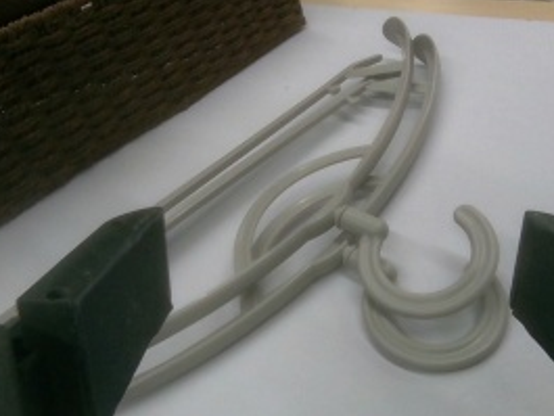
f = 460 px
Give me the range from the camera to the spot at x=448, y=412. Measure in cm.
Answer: ~17.4cm
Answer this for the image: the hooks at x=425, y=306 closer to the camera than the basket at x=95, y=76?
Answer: yes
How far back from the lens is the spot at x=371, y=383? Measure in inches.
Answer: ~7.5in
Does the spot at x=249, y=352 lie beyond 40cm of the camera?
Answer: no
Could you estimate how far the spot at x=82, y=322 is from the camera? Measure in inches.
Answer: ~2.7in
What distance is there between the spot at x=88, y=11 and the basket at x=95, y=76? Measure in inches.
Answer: ~1.9in
